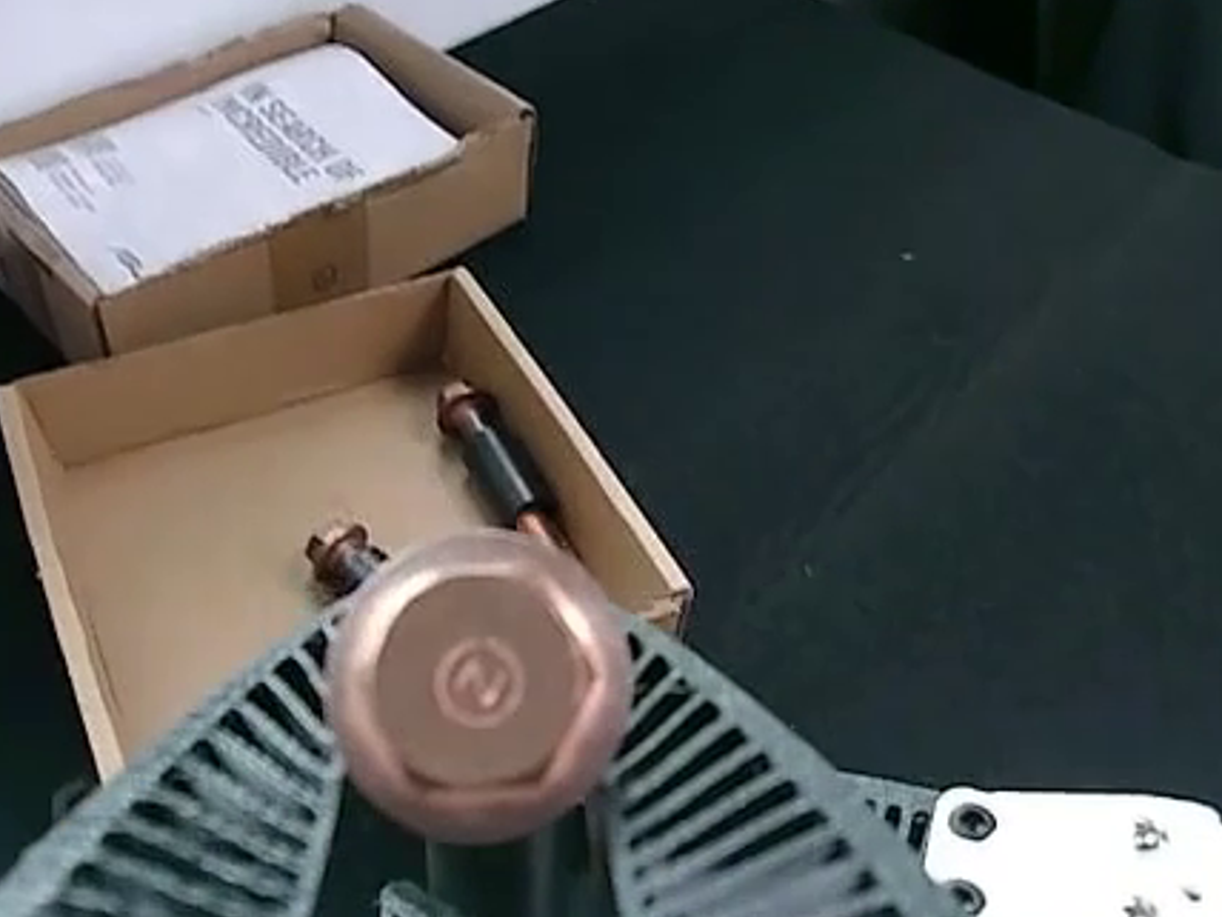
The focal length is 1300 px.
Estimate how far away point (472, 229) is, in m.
0.572
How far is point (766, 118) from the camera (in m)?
0.648
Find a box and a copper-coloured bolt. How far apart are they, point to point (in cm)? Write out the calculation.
Box: at (181, 467), depth ≈ 47.6 cm
Copper-coloured bolt: at (478, 664), depth ≈ 9.3 cm
Offset across the image ≈ 14.0 cm
Depth offset = 47.6 - 9.3 = 38.3 cm
Total distance = sqrt(offset across the image^2 + depth offset^2) = sqrt(14.0^2 + 38.3^2) = 40.8 cm
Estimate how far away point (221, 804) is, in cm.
9.4
